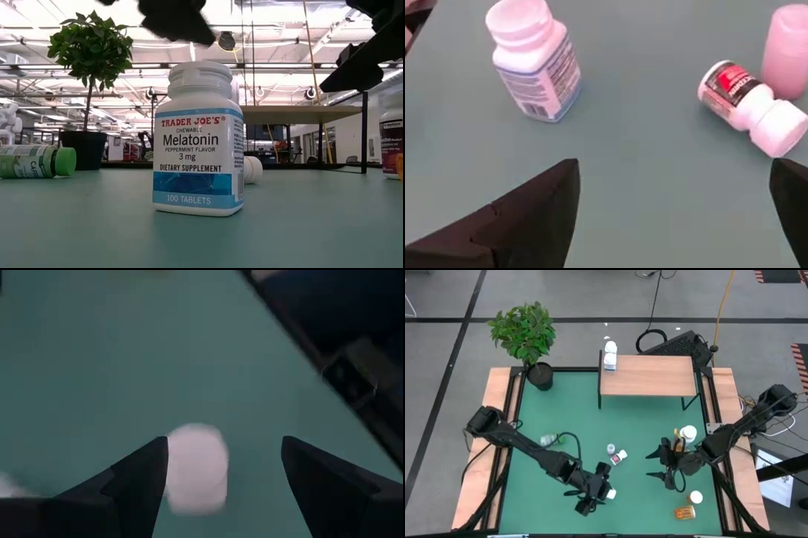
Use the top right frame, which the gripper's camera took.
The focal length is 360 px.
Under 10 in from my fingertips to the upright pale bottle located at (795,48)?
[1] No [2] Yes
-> 2
